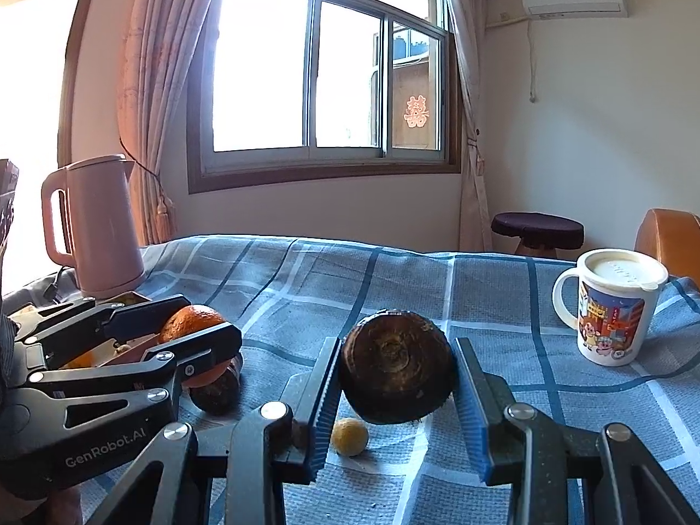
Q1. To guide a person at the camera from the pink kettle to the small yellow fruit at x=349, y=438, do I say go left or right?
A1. right

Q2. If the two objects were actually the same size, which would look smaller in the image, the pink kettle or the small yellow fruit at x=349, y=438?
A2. the pink kettle

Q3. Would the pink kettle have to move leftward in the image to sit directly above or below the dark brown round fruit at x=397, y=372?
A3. no

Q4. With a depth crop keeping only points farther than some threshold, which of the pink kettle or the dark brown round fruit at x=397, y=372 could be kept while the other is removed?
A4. the pink kettle

